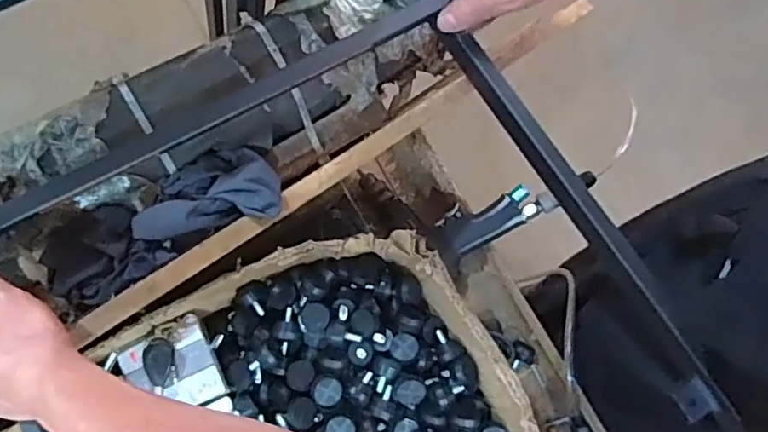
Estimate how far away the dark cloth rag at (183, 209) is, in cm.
55.4
